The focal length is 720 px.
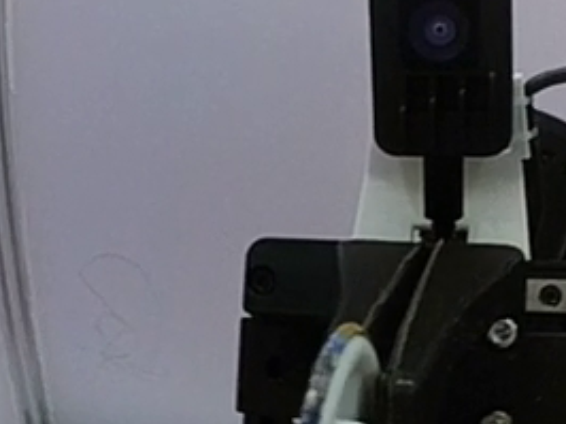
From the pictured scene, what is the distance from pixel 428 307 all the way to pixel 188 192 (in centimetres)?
65.9

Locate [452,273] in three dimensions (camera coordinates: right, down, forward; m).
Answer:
(0.038, 0.014, 0.156)

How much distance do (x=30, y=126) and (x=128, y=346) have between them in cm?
29.0

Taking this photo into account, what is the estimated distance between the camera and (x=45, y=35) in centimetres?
80.5

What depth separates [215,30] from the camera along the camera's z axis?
73.2 centimetres

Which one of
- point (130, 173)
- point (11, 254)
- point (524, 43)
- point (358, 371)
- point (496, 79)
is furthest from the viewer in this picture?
point (11, 254)

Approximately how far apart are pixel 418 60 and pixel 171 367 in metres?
0.720

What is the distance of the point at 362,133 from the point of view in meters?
0.702

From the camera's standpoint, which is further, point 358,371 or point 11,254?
point 11,254

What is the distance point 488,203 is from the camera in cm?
19.7

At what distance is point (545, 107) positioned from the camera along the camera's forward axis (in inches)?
24.93

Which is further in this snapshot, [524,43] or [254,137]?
[254,137]

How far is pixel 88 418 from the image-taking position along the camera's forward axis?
2.960ft

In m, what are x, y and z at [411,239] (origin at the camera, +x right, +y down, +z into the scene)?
(0.036, 0.008, 0.198)

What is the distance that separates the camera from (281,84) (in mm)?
720

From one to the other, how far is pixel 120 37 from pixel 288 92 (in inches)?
8.20

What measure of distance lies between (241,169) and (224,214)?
54 mm

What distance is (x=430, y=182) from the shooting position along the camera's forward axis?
186mm

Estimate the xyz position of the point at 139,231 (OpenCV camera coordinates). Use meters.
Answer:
(-0.165, 0.022, 0.813)

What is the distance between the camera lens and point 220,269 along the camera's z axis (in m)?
0.788

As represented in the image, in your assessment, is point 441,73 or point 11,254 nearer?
point 441,73

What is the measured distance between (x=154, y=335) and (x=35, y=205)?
0.219 m

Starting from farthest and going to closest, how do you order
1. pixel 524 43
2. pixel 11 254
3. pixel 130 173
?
pixel 11 254 → pixel 130 173 → pixel 524 43
